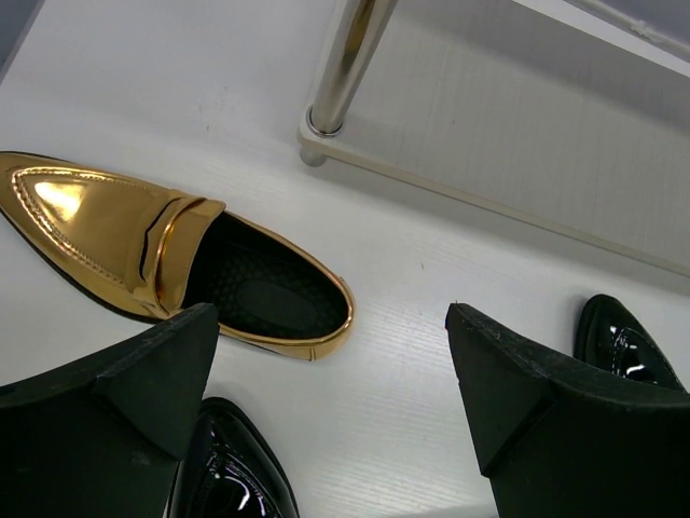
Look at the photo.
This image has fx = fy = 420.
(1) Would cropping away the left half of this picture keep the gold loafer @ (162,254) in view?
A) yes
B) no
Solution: B) no
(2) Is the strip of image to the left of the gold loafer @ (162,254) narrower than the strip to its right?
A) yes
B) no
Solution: A) yes
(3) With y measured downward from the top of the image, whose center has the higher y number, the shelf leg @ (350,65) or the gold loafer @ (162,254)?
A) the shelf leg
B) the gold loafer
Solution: B) the gold loafer
